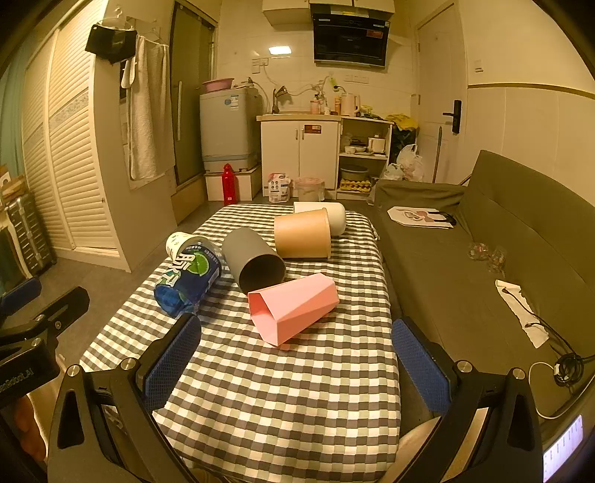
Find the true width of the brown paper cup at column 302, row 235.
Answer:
Around 8.7 cm
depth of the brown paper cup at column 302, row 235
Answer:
Around 36.1 cm
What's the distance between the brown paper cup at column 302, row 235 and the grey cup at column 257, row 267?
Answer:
Around 8.6 cm
